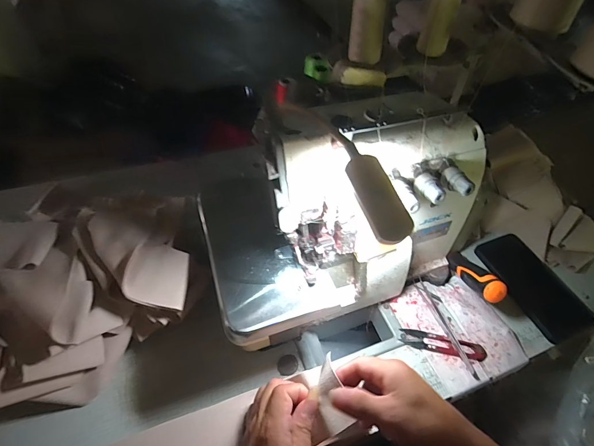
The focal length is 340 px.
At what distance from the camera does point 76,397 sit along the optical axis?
0.370 meters

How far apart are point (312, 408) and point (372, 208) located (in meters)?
0.179

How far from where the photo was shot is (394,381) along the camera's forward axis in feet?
0.877

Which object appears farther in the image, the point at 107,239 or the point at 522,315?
the point at 522,315

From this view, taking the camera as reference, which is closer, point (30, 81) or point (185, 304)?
point (185, 304)

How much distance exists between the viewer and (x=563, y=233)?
1.610 feet

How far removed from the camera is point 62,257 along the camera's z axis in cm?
39.1

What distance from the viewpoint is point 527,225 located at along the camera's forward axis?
0.501m

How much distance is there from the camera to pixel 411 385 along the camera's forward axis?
0.866ft

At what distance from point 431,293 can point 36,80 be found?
7.151ft

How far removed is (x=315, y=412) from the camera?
286mm

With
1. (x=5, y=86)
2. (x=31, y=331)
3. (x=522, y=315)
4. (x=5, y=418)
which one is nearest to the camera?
(x=31, y=331)

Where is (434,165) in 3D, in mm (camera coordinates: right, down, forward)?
(145, -59, 346)

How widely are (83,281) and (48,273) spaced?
3.7 cm

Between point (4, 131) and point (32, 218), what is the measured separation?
1.653 m

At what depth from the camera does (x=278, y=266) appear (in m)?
0.366

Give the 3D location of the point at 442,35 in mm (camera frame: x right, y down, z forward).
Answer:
(245, -312, 559)

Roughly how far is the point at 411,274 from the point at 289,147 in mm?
277

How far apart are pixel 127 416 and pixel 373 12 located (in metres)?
0.616

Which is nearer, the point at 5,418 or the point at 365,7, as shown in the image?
the point at 5,418

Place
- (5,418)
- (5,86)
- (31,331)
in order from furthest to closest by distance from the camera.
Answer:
(5,86)
(5,418)
(31,331)

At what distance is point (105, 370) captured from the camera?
38.4 centimetres

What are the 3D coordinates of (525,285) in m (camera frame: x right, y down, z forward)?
(0.369, 0.101, 0.511)
